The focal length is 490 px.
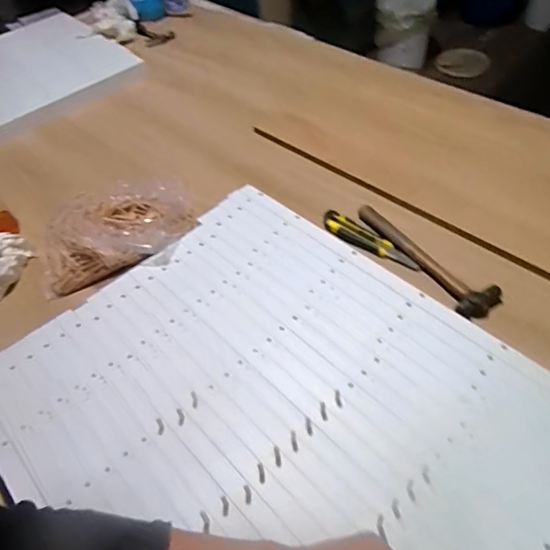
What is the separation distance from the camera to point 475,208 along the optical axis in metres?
0.88

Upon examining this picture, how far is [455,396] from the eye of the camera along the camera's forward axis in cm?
60.9

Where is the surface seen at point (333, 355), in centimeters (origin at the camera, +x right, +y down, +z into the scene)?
(7.7, 10.7, 65.7)

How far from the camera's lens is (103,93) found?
1.18 m

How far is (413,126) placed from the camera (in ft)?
3.35

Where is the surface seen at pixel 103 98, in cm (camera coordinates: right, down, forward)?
(-41.0, -42.1, 118.0)

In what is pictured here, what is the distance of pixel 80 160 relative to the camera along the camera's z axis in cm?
114.8

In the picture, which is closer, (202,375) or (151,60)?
(202,375)

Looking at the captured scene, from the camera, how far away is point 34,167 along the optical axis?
110.4cm

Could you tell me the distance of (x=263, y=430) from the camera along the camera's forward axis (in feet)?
1.94

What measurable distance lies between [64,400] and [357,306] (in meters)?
0.42

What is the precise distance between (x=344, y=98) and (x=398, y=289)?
626mm

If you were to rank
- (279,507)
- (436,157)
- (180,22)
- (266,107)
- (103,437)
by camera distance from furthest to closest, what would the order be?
(180,22) → (266,107) → (436,157) → (103,437) → (279,507)

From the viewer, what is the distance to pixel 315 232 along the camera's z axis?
33.11 inches

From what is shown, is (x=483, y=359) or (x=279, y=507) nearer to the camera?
(x=279, y=507)

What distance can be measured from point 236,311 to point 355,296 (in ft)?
0.58

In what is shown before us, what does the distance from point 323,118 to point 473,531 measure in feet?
2.97

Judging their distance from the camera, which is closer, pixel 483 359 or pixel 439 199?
pixel 483 359

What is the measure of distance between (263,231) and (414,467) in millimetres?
444

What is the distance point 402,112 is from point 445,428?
0.72 meters

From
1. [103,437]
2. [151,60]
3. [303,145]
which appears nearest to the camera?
[103,437]

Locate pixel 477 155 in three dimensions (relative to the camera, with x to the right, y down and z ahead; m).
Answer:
(0.384, -0.226, 0.939)

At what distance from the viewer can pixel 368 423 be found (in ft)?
1.95
